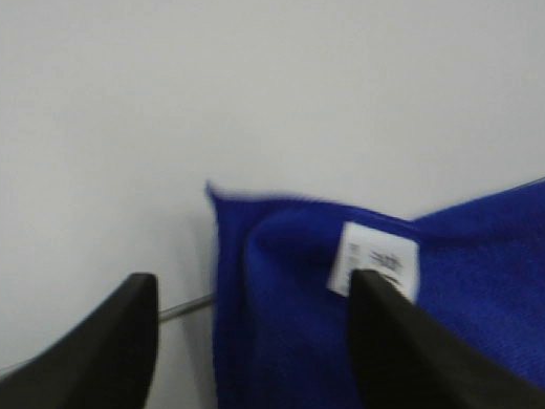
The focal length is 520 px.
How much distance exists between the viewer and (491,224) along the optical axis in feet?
0.690

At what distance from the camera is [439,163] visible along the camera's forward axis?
226 mm

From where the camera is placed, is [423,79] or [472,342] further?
[423,79]

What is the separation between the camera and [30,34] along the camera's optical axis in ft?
0.845

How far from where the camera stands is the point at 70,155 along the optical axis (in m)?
0.218

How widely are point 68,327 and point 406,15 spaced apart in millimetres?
225

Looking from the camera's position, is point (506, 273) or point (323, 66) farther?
point (323, 66)

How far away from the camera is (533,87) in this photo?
25.3 centimetres

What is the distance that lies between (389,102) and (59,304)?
6.53 inches

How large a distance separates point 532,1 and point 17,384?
312 mm

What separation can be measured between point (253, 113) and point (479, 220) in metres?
0.106

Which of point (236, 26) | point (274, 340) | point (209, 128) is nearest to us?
point (274, 340)

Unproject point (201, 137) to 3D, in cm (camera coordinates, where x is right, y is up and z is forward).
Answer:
(-3.1, 3.0, 22.7)

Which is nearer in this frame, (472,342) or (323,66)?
(472,342)

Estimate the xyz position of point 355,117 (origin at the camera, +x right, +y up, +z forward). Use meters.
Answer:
(0.038, 0.040, 0.237)

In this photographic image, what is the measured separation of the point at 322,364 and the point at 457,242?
73mm

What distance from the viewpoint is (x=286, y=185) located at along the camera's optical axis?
8.49 inches

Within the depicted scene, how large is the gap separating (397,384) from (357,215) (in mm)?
119

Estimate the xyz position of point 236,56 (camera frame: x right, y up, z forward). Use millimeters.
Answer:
(-18, 75, 256)

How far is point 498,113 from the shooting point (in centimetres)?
24.2

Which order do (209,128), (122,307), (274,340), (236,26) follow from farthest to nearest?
(236,26), (209,128), (274,340), (122,307)

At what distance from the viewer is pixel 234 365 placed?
0.176 meters

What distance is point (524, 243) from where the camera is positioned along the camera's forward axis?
0.207m
